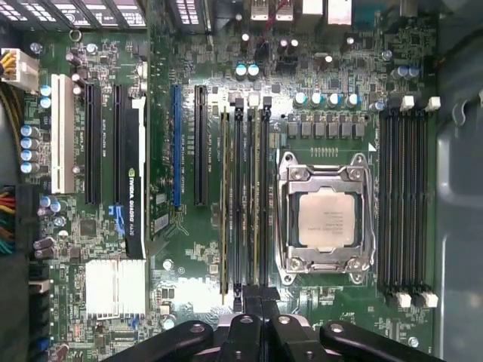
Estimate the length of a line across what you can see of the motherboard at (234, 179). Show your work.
Physical size: about 30.9 cm
Opposite edges: (37, 184), (435, 174)
Size in pixels = sqrt((435 - 37)^2 + (184 - 174)^2) = 398 px
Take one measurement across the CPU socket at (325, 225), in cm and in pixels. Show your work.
Physical size: about 8.3 cm
Opposite edges: (325, 165), (325, 272)
Size in pixels = 272 - 165 = 107 px
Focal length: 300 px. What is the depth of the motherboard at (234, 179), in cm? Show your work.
Distance from the camera = focal length * physical size / size in pixels = 300 * 30.9 / 398 = 23.3 cm
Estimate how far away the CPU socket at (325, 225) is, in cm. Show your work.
Distance from the camera = focal length * physical size / size in pixels = 300 * 8.3 / 107 = 23.3 cm
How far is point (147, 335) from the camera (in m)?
0.231
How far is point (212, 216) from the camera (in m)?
0.232
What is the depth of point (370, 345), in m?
0.097
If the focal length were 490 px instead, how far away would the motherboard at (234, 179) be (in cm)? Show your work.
Distance from the camera = focal length * physical size / size in pixels = 490 * 30.9 / 398 = 38.0 cm
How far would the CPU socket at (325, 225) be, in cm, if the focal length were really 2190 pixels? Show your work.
Distance from the camera = focal length * physical size / size in pixels = 2190 * 8.3 / 107 = 169.9 cm
